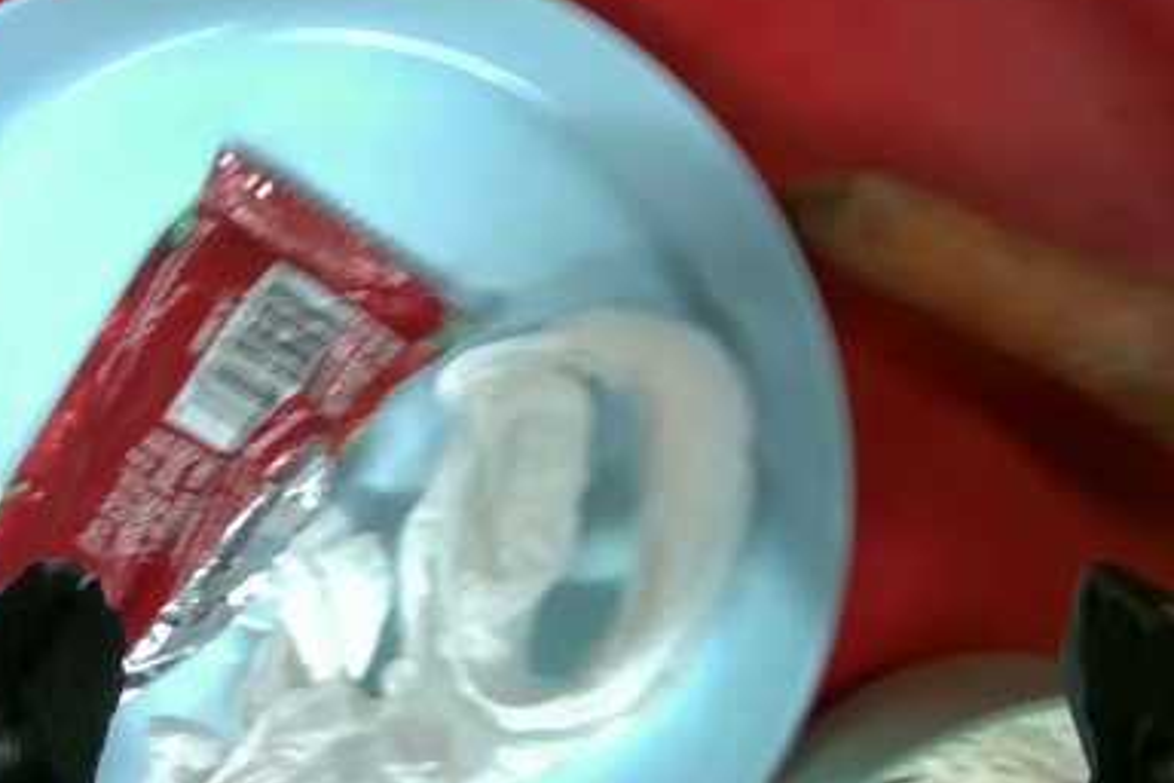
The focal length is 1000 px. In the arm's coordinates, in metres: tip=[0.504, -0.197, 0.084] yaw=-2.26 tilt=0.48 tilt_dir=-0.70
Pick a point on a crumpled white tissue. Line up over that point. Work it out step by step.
Crumpled white tissue: at (527, 509)
Spot straight below the gripper: (584, 462)
Gap right in the image ≈ -0.010 m
Gap up in the image ≈ -0.008 m
Image right, in the arm's axes = (cos(yaw), sin(yaw)) = (cos(-2.26), sin(-2.26)) = (-0.636, -0.772)
Image up, in the arm's axes = (-sin(yaw), cos(yaw)) = (0.772, -0.636)
Move = gap right × image right + gap up × image up = -0.010 × (-0.636, -0.772) + (-0.008) × (0.772, -0.636) = (0.000, 0.013) m
Target = tip + move = (0.504, -0.197) + (0.000, 0.013) = (0.504, -0.184) m
Distance to move = √(0.000² + 0.013²) = 0.013 m
Already lined up (within 0.02 m)? 0.013 < 0.02, so yes
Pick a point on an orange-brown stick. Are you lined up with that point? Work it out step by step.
Orange-brown stick: at (1172, 350)
Spot straight below the gripper: (584, 462)
Gap right in the image ≈ 0.095 m
Gap up in the image ≈ 0.023 m
Image right, in the arm's axes = (cos(yaw), sin(yaw)) = (cos(-2.26), sin(-2.26)) = (-0.636, -0.772)
Image up, in the arm's axes = (-sin(yaw), cos(yaw)) = (0.772, -0.636)
Move = gap right × image right + gap up × image up = 0.095 × (-0.636, -0.772) + 0.023 × (0.772, -0.636) = (-0.043, -0.088) m
Target = tip + move = (0.504, -0.197) + (-0.043, -0.088) = (0.461, -0.285) m
Distance to move = √((-0.043)² + (-0.088)²) = 0.098 m
Lined up (within 0.02 m)? 0.098 ≥ 0.02, so no
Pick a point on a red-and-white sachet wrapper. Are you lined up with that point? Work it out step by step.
Red-and-white sachet wrapper: at (224, 399)
Spot straight below the gripper: (584, 462)
Gap right in the image ≈ -0.062 m
Gap up in the image ≈ 0.012 m
Image right, in the arm's axes = (cos(yaw), sin(yaw)) = (cos(-2.26), sin(-2.26)) = (-0.636, -0.772)
Image up, in the arm's axes = (-sin(yaw), cos(yaw)) = (0.772, -0.636)
Move = gap right × image right + gap up × image up = -0.062 × (-0.636, -0.772) + 0.012 × (0.772, -0.636) = (0.049, 0.040) m
Target = tip + move = (0.504, -0.197) + (0.049, 0.040) = (0.553, -0.157) m
Distance to move = √(0.049² + 0.040²) = 0.063 m
Lined up (within 0.02 m)? 0.063 ≥ 0.02, so no
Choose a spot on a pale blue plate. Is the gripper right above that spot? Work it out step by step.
Pale blue plate: at (71, 108)
Spot straight below the gripper: (584, 462)
Gap right in the image ≈ -0.093 m
Gap up in the image ≈ 0.064 m
Image right, in the arm's axes = (cos(yaw), sin(yaw)) = (cos(-2.26), sin(-2.26)) = (-0.636, -0.772)
Image up, in the arm's axes = (-sin(yaw), cos(yaw)) = (0.772, -0.636)
Move = gap right × image right + gap up × image up = -0.093 × (-0.636, -0.772) + 0.064 × (0.772, -0.636) = (0.109, 0.031) m
Target = tip + move = (0.504, -0.197) + (0.109, 0.031) = (0.613, -0.166) m
Distance to move = √(0.109² + 0.031²) = 0.113 m
Lined up (within 0.02 m)? 0.113 ≥ 0.02, so no
